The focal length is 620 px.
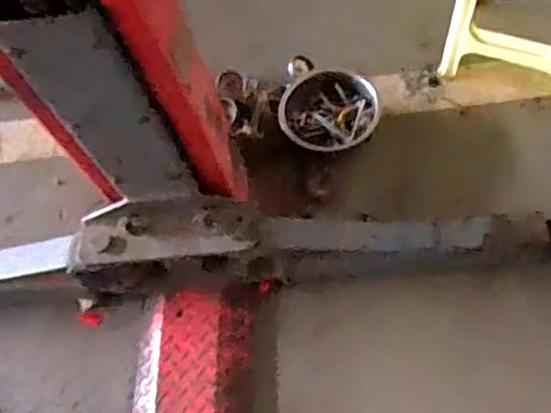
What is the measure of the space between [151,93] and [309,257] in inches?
22.46

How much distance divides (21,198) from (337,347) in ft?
3.046

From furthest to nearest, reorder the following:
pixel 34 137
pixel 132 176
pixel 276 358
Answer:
pixel 34 137
pixel 276 358
pixel 132 176

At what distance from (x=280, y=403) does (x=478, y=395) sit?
1.439 ft

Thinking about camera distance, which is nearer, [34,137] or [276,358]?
[276,358]

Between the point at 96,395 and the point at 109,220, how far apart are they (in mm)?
431

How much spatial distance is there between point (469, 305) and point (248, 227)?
53.0cm

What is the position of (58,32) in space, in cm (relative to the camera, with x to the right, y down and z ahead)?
(-32.8, -27.1, 102.1)

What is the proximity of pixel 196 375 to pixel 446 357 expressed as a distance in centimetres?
56.8

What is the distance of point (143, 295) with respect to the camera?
1568 millimetres

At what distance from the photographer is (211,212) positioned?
1366 mm

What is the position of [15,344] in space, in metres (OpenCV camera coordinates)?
(-0.608, 0.332, 1.605)

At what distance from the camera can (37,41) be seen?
1025 millimetres

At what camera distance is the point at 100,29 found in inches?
40.28

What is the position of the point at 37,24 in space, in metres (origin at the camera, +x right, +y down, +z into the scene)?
(-0.350, -0.276, 0.996)

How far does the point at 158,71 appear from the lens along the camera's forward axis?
108.4 centimetres

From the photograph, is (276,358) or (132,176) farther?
(276,358)

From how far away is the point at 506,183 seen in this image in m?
1.475

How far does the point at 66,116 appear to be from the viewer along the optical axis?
3.861ft

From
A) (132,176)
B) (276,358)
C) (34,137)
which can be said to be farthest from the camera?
(34,137)

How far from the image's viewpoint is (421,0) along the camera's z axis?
2.434 meters

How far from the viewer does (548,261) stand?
1.358m
